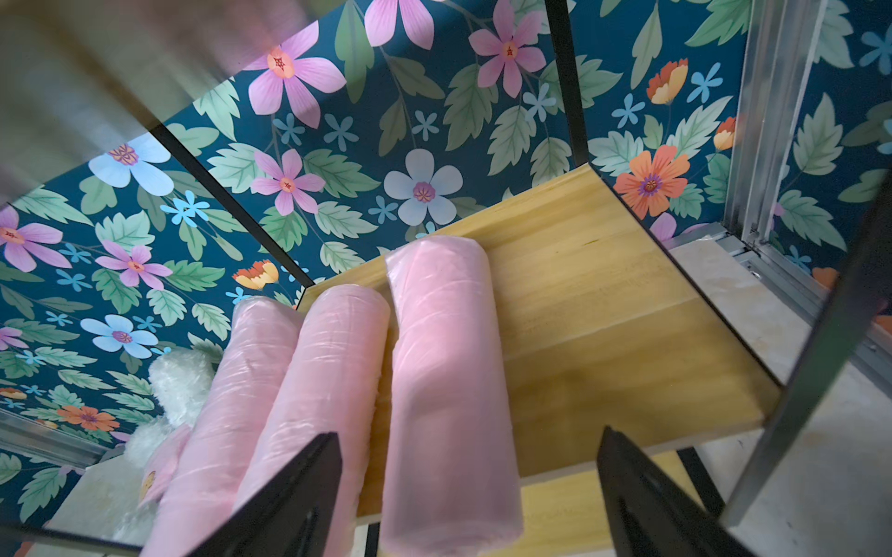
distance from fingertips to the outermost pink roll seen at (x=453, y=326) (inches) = 2.4
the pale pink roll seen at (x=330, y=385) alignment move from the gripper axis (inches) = left: 2.7, down: 1.0
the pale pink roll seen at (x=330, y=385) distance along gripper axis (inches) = 1.9
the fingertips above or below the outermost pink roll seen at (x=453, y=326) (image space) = below
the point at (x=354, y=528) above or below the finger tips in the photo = below
